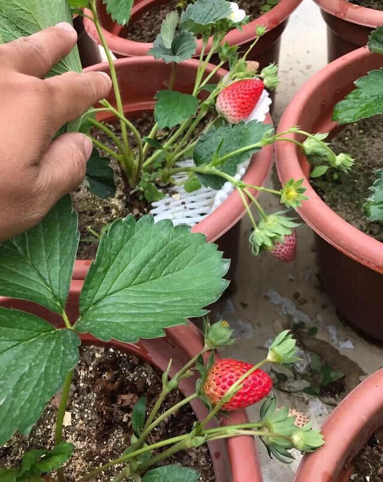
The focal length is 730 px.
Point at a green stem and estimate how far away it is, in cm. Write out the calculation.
Location: (230, 393)
Opposite edges: (200, 429), (264, 358)
Apparent size = √((264 - 200)² + (429 - 358)²) = 96 px
Physical size ≈ 5.3 cm
Depth = focal length × physical size / apparent size = 730 × 5.3 / 96 = 40.3 cm
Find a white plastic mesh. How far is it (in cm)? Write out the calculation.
Location: (204, 195)
Opposite edges: (156, 221), (271, 101)
Apparent size = √((271 - 156)² + (221 - 101)²) = 166 px
Physical size ≈ 13.4 cm
Depth = focal length × physical size / apparent size = 730 × 13.4 / 166 = 58.9 cm
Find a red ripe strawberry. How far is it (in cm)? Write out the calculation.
Location: (231, 376)
Opposite edges: (204, 380), (271, 387)
Apparent size = √((271 - 204)² + (387 - 380)²) = 67 px
Physical size ≈ 3.9 cm
Depth = focal length × physical size / apparent size = 730 × 3.9 / 67 = 42.5 cm
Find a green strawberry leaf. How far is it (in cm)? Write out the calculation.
Location: (149, 280)
Opposite edges: (76, 323), (216, 248)
Apparent size = √((216 - 76)² + (323 - 248)²) = 159 px
Physical size ≈ 8.9 cm
Depth = focal length × physical size / apparent size = 730 × 8.9 / 159 = 40.9 cm
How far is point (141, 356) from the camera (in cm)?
50.2
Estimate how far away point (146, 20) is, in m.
0.763
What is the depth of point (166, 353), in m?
0.482
